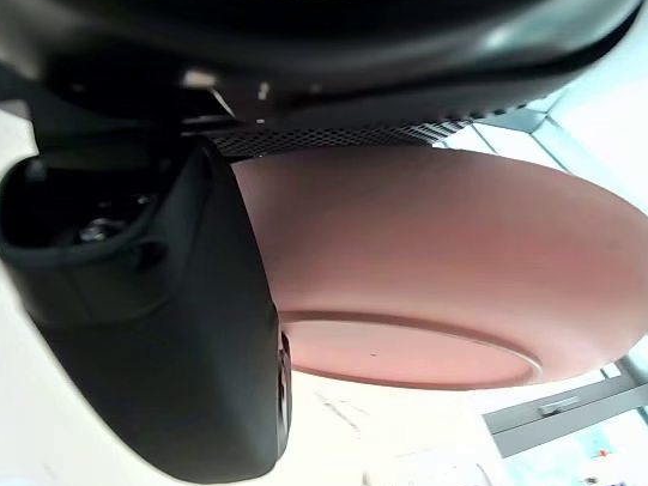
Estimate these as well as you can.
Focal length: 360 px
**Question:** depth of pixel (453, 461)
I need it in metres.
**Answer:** ~0.658 metres

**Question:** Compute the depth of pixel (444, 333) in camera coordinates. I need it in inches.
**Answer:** ~3.5 inches

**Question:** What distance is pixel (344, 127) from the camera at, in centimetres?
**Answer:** ~6.1 centimetres

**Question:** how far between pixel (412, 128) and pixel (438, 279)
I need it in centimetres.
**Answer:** ~3.4 centimetres

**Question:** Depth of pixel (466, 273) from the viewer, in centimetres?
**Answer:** ~7.9 centimetres

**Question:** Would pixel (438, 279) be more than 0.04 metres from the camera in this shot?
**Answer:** yes

